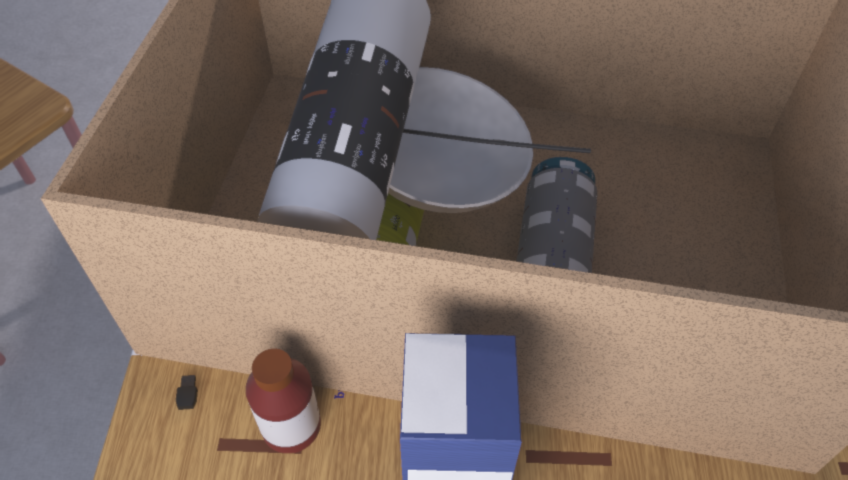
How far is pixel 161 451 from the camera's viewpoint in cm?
64.9

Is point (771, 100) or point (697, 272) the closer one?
point (697, 272)

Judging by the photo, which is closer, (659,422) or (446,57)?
(659,422)

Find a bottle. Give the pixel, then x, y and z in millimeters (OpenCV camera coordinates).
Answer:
(283, 401), at (-107, 123, 585)

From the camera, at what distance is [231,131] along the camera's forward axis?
2.725ft

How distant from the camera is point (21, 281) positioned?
5.939 feet

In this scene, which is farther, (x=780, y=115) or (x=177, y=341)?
(x=780, y=115)

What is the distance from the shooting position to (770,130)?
85.9 cm

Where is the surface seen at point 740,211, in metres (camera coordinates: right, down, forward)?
(0.331, -0.030, 0.804)

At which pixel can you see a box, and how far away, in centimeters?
(459, 407), 45.7 centimeters

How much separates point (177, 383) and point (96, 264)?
151 mm

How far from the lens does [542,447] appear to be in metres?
0.651

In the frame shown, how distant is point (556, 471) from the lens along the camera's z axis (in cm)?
63.8

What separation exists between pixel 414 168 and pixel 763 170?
39.7 cm

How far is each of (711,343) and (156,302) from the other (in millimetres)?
422

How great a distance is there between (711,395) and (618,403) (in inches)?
2.81

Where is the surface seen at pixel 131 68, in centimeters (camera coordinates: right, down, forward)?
(-23.4, -13.7, 61.3)

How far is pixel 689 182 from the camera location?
82.8 cm

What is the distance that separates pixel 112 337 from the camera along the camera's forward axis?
1.718 meters
